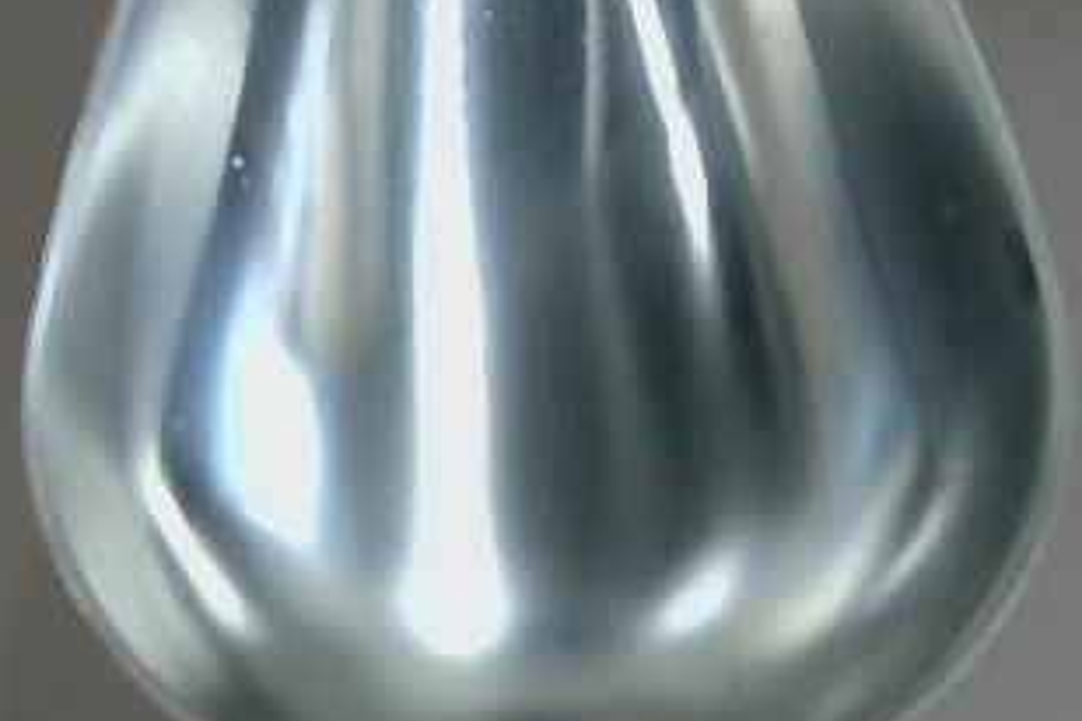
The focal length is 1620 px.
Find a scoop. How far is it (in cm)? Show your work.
Position in the image: (548, 369)
Edges: (54, 542), (1034, 542)
Span in the image = 1034 - 54 = 980 px
Physical span ~ 9.6 cm
Distance from the camera = focal length * physical span / span in the image = 1620 * 9.6 / 980 = 15.9 cm
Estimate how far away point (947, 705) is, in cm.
34.4
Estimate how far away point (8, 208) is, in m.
0.340
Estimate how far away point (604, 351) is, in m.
0.153
